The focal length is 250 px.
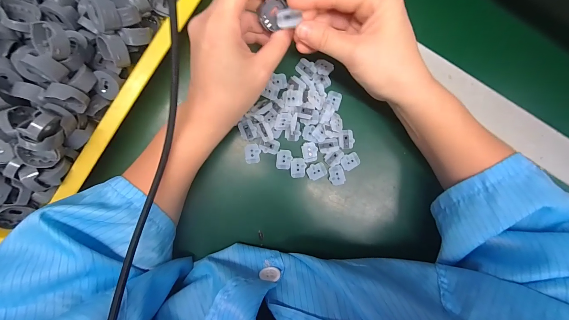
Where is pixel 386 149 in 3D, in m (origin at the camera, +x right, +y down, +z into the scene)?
(0.118, -0.012, 0.291)

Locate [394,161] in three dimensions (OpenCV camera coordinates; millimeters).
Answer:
(127, 2, 292)

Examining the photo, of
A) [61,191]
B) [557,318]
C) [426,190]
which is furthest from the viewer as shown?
[426,190]

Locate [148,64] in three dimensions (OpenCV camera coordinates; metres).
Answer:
(-0.126, -0.089, 0.233)

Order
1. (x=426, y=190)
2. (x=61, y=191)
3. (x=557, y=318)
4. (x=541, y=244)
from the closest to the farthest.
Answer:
(x=557, y=318)
(x=541, y=244)
(x=61, y=191)
(x=426, y=190)

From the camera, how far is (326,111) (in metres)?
0.266

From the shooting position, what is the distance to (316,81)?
27.7cm

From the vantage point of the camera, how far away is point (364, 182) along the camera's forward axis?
29.1 centimetres

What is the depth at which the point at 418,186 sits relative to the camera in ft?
0.959

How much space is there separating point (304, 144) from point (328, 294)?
14.9cm

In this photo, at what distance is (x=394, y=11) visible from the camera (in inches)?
7.42

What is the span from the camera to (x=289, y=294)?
0.229 m

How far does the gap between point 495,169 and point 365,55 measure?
0.504 ft

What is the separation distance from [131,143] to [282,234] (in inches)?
7.20

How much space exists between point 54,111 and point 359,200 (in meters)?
0.298

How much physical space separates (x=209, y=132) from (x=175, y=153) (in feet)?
0.110

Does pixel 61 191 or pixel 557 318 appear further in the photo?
pixel 61 191

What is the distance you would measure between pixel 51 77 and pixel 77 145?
0.061m

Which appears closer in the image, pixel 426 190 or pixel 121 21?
pixel 121 21

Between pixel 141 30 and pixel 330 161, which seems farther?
pixel 330 161

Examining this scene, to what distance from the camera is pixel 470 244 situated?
0.765ft

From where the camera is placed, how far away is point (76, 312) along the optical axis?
0.165 metres

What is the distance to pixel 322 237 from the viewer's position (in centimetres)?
28.6
